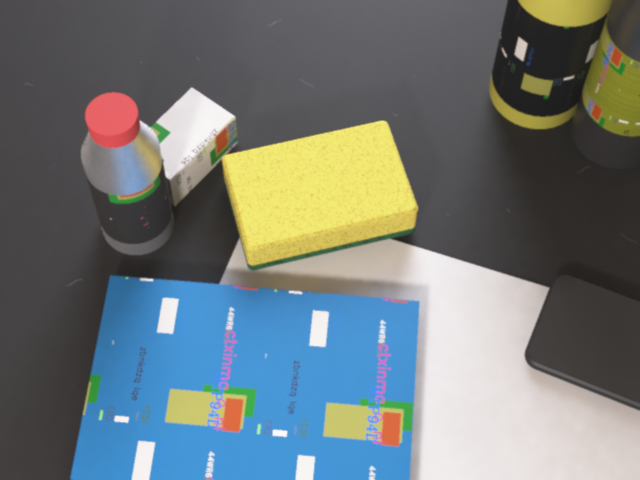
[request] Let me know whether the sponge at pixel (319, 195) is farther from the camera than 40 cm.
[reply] Yes
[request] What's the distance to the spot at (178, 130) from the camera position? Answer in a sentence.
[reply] The camera is 80.5 cm from the spot at (178, 130).
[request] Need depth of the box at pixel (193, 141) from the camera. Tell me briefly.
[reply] 80.1 cm, roughly.
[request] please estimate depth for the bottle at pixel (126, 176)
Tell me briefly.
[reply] Close to 71.7 cm.
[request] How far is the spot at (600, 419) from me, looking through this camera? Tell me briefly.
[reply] Approximately 74.2 cm.
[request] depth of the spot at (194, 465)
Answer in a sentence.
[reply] That's 71.2 cm.
